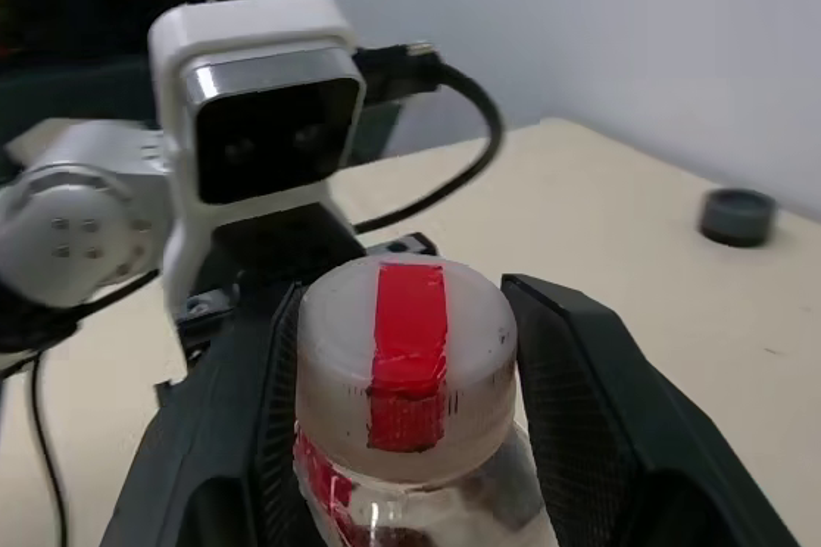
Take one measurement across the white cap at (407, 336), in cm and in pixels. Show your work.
Actual span ≈ 3.7 cm
Opposite edges: (402, 481), (411, 255)
Apparent span = √((411 - 402)² + (481 - 255)²) = 226 px
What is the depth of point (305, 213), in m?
0.174
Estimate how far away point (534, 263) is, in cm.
54.0
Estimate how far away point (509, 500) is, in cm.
9.8
